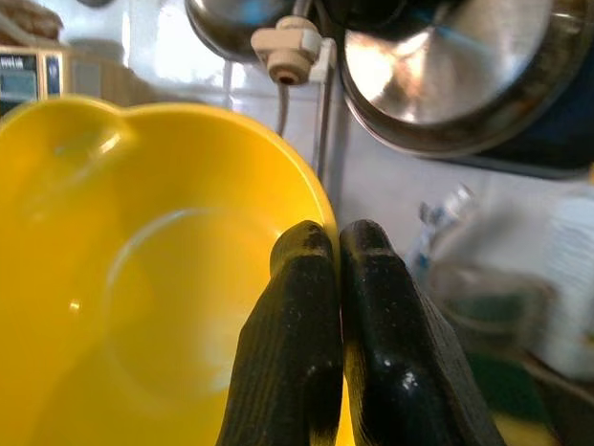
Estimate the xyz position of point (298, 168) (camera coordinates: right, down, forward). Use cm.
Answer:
(0.0, -1.5, 10.4)

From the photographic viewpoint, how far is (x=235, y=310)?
5.55 inches

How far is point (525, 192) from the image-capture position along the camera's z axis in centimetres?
49.6

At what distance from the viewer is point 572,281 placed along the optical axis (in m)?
0.411

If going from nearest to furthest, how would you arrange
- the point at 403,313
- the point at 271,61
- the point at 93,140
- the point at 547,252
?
the point at 403,313 < the point at 93,140 < the point at 271,61 < the point at 547,252

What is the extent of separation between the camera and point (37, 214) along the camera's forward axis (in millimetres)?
146

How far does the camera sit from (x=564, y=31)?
388 mm

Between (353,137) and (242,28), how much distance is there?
20.9cm

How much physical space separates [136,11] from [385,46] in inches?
16.52

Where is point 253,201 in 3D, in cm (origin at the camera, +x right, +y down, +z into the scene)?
(-1.6, -0.8, 13.8)

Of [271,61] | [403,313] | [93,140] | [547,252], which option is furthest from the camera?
[547,252]

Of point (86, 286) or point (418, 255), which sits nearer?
point (86, 286)

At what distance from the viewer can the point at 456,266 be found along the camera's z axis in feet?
1.653

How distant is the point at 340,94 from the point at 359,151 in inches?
3.35

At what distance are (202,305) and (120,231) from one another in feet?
0.151

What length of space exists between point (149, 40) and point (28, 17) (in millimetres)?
167

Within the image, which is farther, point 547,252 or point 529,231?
point 529,231

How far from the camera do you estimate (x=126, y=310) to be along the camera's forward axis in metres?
0.153

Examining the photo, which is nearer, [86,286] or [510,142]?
[86,286]

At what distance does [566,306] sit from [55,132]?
48.4 centimetres

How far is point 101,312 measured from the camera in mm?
153

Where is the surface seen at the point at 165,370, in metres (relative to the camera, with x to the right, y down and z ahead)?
(-0.050, 0.056, 0.146)

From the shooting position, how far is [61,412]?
140 mm
